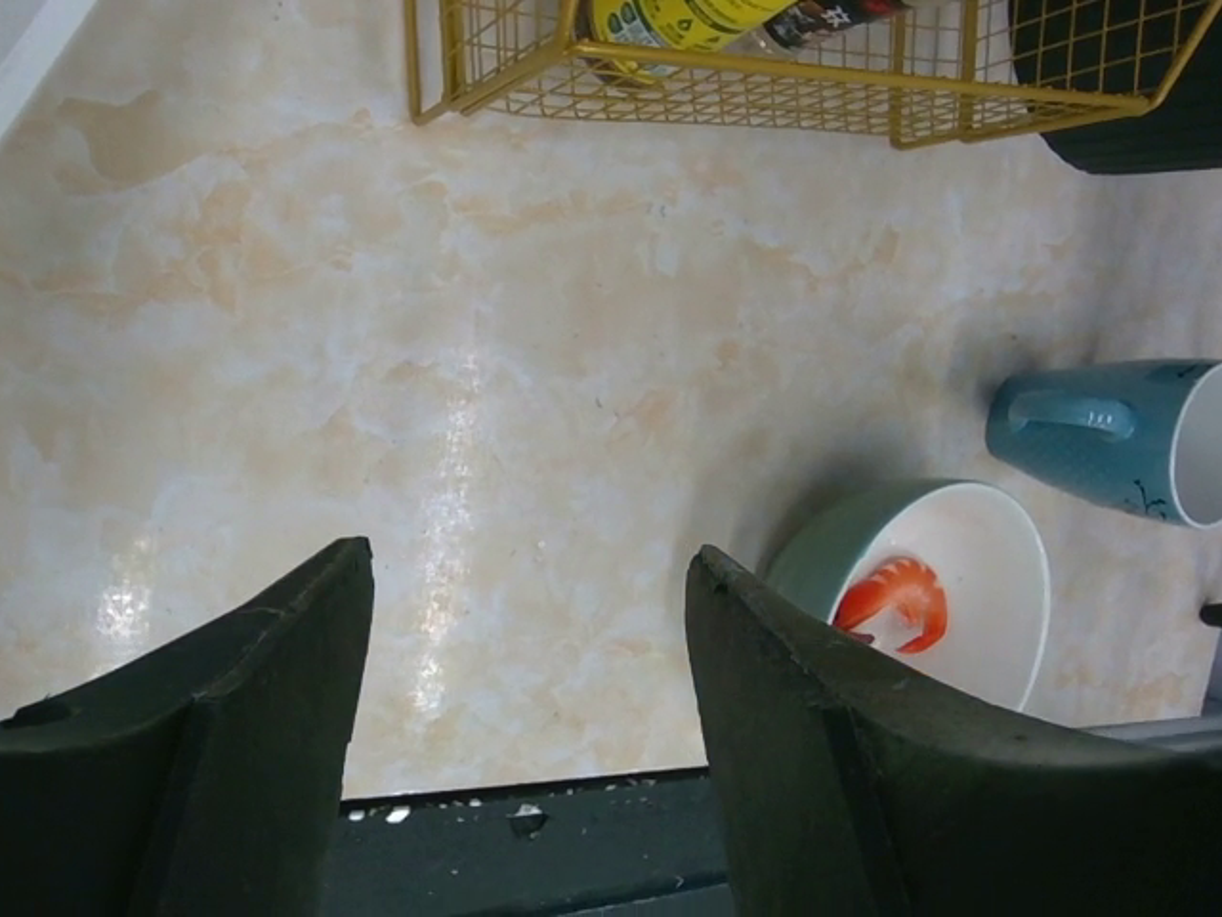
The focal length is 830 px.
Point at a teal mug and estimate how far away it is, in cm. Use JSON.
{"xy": [1140, 434], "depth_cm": 38.6}
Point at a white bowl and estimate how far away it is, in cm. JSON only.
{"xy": [955, 524], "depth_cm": 41.4}
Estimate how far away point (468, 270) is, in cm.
32.9
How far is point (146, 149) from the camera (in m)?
0.274
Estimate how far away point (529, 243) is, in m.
0.338
